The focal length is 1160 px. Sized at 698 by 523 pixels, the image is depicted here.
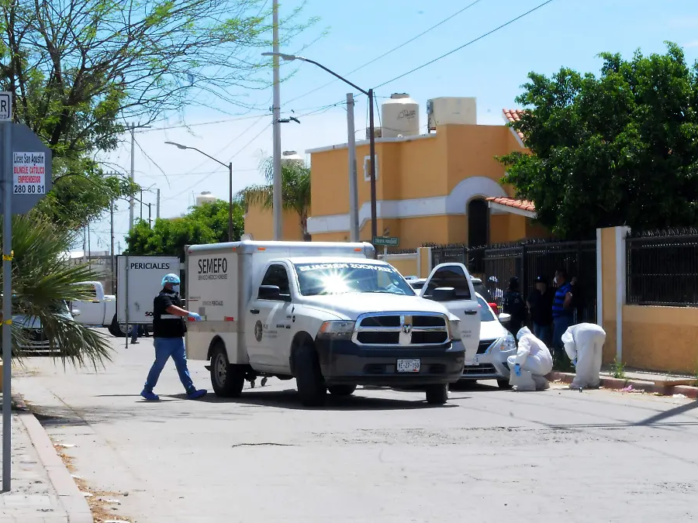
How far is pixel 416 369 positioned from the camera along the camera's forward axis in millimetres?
14659

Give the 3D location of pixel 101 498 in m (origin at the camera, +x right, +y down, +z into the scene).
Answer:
(-1.77, 1.70, 8.38)

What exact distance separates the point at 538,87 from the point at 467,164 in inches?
537

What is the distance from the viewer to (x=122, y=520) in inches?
298

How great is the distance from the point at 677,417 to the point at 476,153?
27394 millimetres

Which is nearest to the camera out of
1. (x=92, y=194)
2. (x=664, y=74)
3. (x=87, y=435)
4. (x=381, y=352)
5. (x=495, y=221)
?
(x=87, y=435)

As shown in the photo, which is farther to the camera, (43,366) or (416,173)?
(416,173)

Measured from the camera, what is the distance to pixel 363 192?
4397 cm

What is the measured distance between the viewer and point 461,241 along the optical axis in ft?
132

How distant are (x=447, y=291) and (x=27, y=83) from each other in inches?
278

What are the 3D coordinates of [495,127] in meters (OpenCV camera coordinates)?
(5.16, -4.71, 40.82)

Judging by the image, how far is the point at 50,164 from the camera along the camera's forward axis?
9300 millimetres

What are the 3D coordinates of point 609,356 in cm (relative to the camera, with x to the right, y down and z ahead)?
(489, 179, 2179)

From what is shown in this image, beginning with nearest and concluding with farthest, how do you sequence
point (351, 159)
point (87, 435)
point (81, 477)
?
1. point (81, 477)
2. point (87, 435)
3. point (351, 159)

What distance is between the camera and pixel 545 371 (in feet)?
58.2

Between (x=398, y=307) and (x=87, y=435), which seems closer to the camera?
(x=87, y=435)

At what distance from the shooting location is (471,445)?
11.0 metres

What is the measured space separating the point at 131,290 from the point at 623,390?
2541 cm

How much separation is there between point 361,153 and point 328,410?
29302 mm

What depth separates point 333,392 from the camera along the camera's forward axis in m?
16.8

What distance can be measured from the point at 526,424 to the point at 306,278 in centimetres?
432

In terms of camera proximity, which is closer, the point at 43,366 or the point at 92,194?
the point at 92,194

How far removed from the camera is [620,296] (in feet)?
69.3
